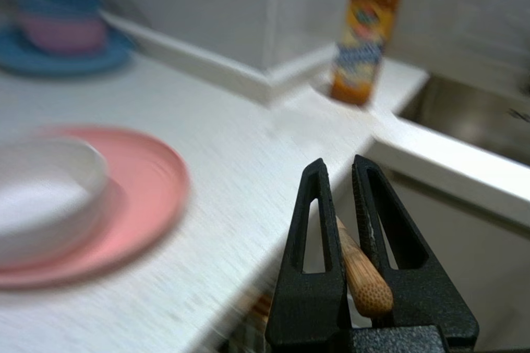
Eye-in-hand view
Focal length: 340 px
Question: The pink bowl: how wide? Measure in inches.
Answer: about 1.9 inches

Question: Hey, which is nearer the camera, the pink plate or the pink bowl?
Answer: the pink plate

